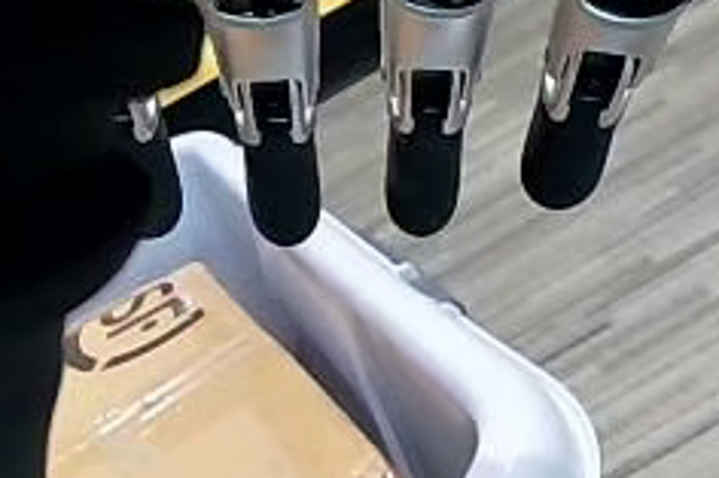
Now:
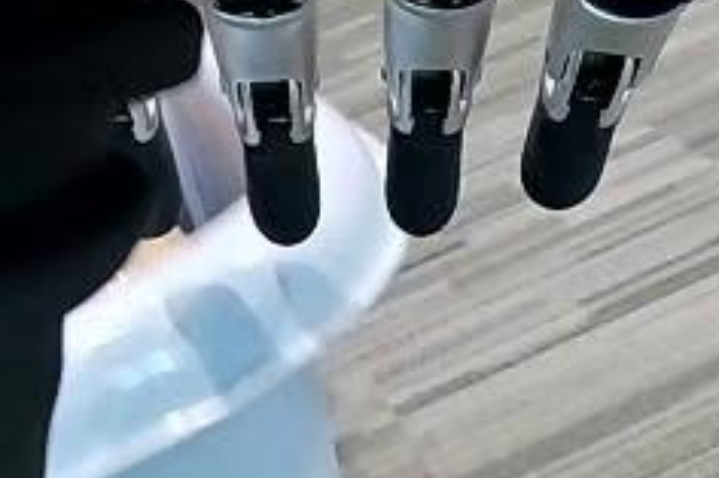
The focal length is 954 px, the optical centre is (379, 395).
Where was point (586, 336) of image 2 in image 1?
out of view
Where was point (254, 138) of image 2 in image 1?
on the gripper
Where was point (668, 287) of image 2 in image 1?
out of view
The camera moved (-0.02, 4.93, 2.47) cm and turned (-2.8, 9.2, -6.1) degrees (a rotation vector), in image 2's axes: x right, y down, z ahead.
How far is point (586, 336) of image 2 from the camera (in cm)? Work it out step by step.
Same point in image 1: out of view, so can't triangulate
Depth by eye ≈ 80.3 cm
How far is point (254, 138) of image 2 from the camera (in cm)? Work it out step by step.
Same point in image 1: it moves with the camera, so can't triangulate
Depth by eye ≈ 15.8 cm
